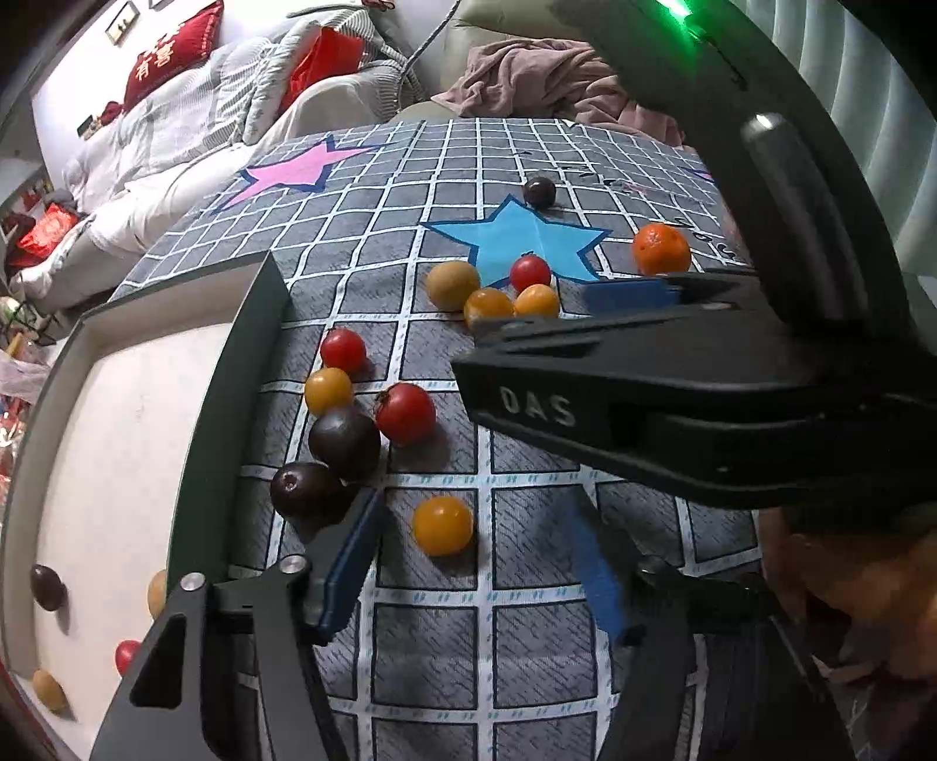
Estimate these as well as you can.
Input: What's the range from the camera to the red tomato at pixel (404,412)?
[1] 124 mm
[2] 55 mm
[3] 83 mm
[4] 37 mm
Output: 1
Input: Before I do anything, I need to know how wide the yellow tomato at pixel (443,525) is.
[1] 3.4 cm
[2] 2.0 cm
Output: 2
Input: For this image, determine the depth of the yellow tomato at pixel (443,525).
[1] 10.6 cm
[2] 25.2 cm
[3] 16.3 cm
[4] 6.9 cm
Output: 1
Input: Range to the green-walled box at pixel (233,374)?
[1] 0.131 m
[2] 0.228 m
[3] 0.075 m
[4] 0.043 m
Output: 1
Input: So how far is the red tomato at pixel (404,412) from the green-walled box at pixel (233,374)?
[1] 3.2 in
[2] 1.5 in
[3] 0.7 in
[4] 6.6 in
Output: 1
